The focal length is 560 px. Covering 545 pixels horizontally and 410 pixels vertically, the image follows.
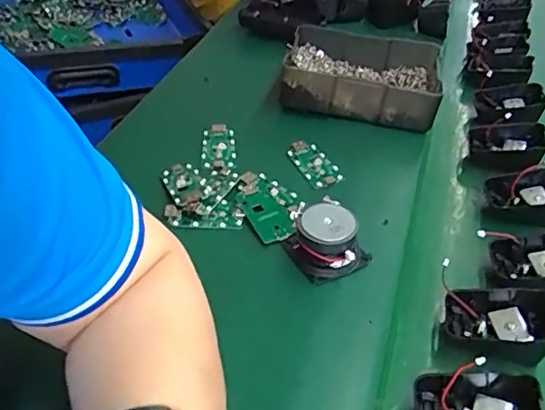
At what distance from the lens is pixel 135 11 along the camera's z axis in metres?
1.122

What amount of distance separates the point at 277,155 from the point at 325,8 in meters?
0.304

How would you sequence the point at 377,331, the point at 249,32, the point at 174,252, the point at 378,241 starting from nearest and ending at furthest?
the point at 174,252, the point at 377,331, the point at 378,241, the point at 249,32

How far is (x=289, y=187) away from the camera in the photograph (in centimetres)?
48.8

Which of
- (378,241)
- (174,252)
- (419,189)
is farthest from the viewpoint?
(419,189)

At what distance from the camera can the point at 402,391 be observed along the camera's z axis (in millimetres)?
357

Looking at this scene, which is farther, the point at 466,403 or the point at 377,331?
the point at 377,331

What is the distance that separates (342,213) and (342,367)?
0.373 ft

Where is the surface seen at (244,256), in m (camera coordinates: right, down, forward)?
(-0.022, 0.040, 0.434)

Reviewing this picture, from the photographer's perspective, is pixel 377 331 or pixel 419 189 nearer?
pixel 377 331

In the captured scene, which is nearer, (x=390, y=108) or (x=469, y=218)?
(x=469, y=218)

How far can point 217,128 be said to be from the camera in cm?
55.1

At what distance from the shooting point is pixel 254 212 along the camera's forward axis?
1.500 feet

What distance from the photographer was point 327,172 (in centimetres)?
50.4

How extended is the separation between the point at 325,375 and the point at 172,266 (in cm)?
12.7

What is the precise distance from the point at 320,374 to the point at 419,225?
0.565ft

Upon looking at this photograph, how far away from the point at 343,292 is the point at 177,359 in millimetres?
158

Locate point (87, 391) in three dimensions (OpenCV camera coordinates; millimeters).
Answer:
(-95, 96, 288)

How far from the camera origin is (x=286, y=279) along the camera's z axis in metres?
0.416

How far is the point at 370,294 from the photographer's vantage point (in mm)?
405

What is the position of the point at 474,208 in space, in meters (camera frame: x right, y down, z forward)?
(0.180, 0.003, 0.496)

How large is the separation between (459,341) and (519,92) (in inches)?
13.41

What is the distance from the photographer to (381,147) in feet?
1.790
